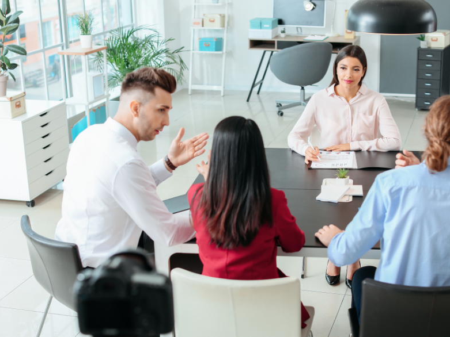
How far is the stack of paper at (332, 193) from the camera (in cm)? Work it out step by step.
Endpoints: (316, 199), (349, 186)
True span ≈ 15.1 cm
Apparent span = √((349 - 316)² + (199 - 186)²) = 35 px
Focal length ≈ 510 px
Distance from the camera = focal length × true span / apparent span = 510 × 15.1 / 35 = 220.0 cm
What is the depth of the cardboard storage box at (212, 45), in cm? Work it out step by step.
Endpoints: (198, 44), (222, 44)
True span ≈ 34.3 cm
Apparent span = 222 - 198 = 24 px
Distance from the camera = focal length × true span / apparent span = 510 × 34.3 / 24 = 728.9 cm
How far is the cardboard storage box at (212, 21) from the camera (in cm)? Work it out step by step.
Endpoints: (203, 20), (224, 20)
True span ≈ 29.7 cm
Apparent span = 224 - 203 = 21 px
Distance from the camera = focal length × true span / apparent span = 510 × 29.7 / 21 = 721.3 cm
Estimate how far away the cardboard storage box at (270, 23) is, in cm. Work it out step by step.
Endpoints: (260, 23), (278, 23)
True span ≈ 22.9 cm
Apparent span = 278 - 260 = 18 px
Distance from the camera = focal length × true span / apparent span = 510 × 22.9 / 18 = 648.8 cm
